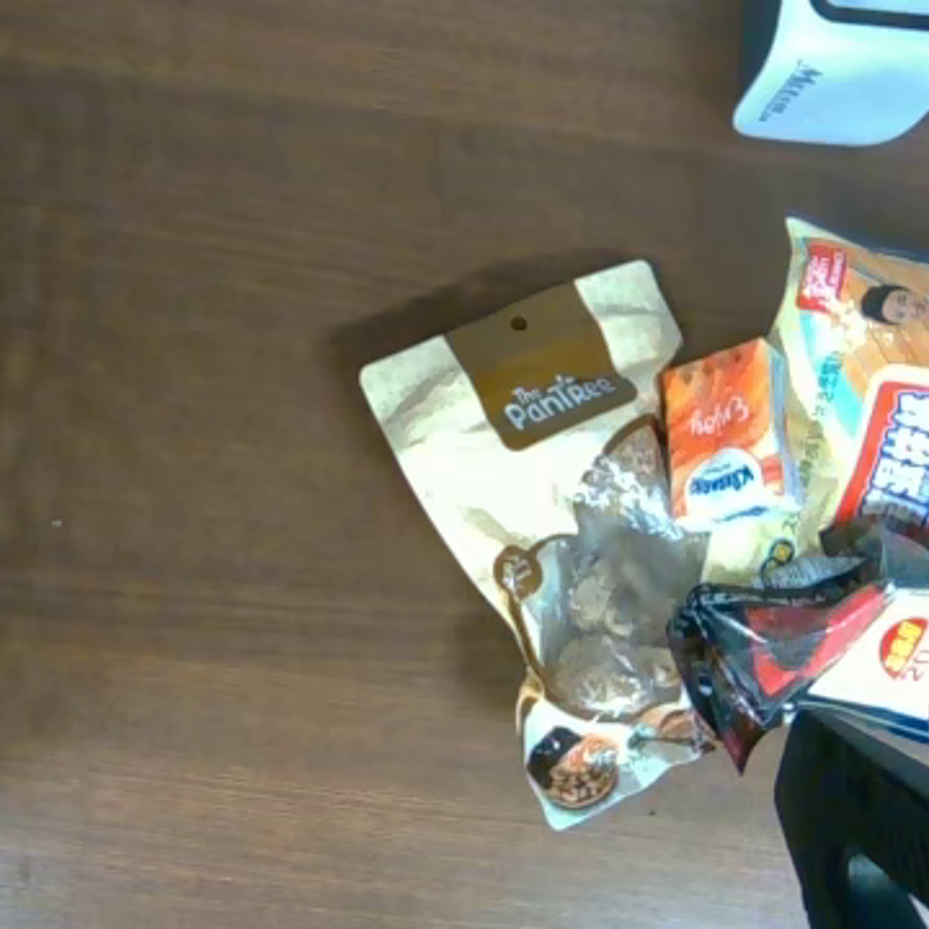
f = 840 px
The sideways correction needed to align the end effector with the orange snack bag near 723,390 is 15.3 cm right.
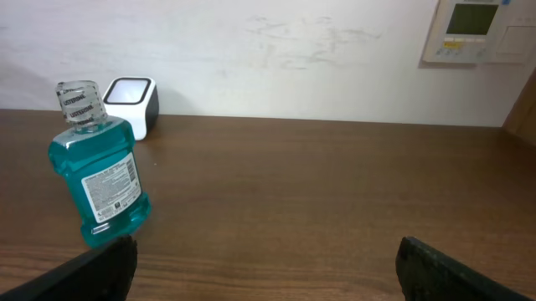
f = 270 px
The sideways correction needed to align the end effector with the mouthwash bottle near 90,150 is 16.1 cm left.
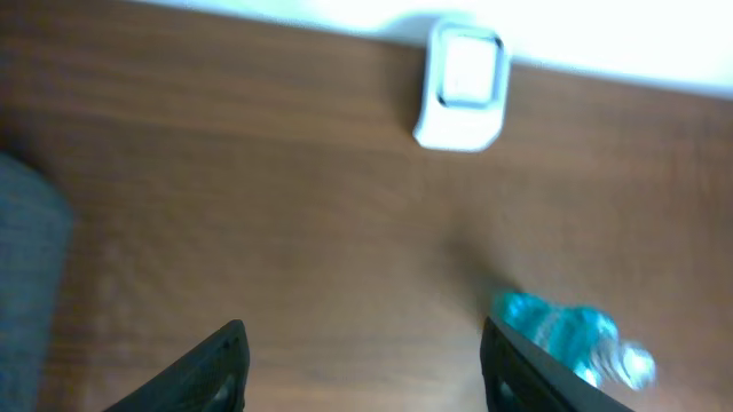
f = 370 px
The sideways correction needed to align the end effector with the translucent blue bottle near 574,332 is 19.2 cm right.
